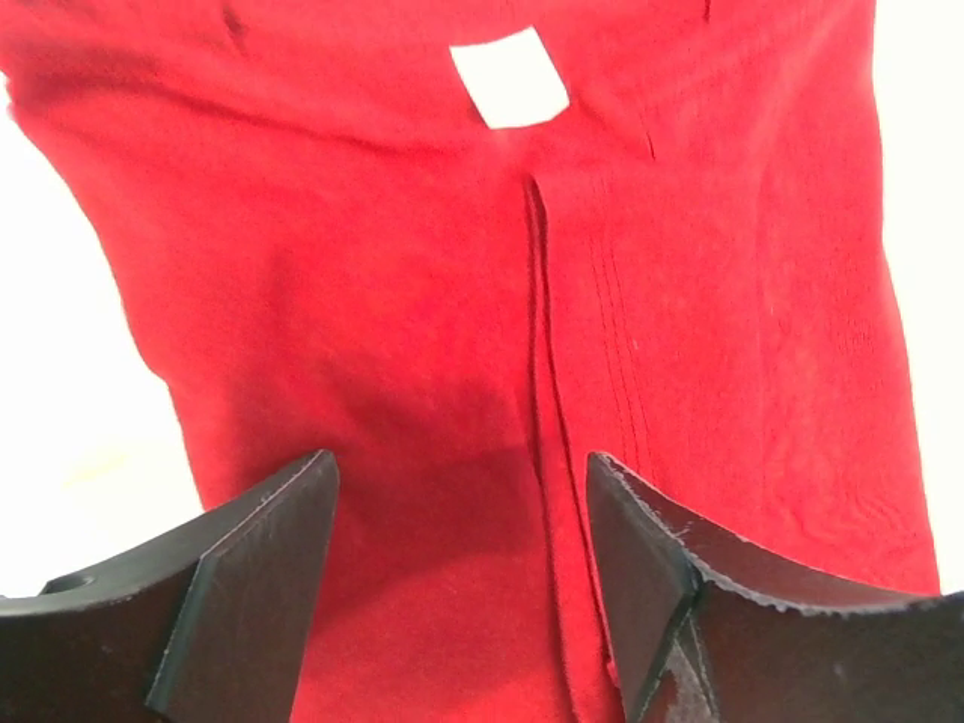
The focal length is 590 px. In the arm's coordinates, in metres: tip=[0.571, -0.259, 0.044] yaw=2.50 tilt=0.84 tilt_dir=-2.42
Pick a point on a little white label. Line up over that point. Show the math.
Little white label: pixel (514, 83)
Where the gripper would land: (446, 450)
Error right in the picture ≈ 0.019 m
Error up in the picture ≈ 0.107 m
Picture right, in the arm's axes = (cos(yaw), sin(yaw)) = (cos(2.50), sin(2.50)) = (-0.801, 0.598)
Picture up, in the arm's axes = (-sin(yaw), cos(yaw)) = (-0.598, -0.801)
Move = error right · picture right + error up · picture up = 0.019 · (-0.801, 0.598) + 0.107 · (-0.598, -0.801) = (-0.079, -0.074) m
Target = tip + move = (0.571, -0.259) + (-0.079, -0.074) = (0.492, -0.333) m
Distance to move = √((-0.079)² + (-0.074)²) = 0.108 m
Lined up already (within 0.02 m)? 0.108 ≥ 0.02, so no
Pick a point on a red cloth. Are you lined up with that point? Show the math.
Red cloth: pixel (372, 277)
Where the gripper would land: (446, 450)
Error right in the picture ≈ -0.021 m
Error up in the picture ≈ 0.048 m
Picture right, in the arm's axes = (cos(yaw), sin(yaw)) = (cos(2.50), sin(2.50)) = (-0.801, 0.598)
Picture up, in the arm's axes = (-sin(yaw), cos(yaw)) = (-0.598, -0.801)
Move = error right · picture right + error up · picture up = -0.021 · (-0.801, 0.598) + 0.048 · (-0.598, -0.801) = (-0.012, -0.051) m
Target = tip + move = (0.571, -0.259) + (-0.012, -0.051) = (0.559, -0.310) m
Distance to move = √((-0.012)² + (-0.051)²) = 0.052 m
Lined up (within 0.02 m)? 0.052 ≥ 0.02, so no
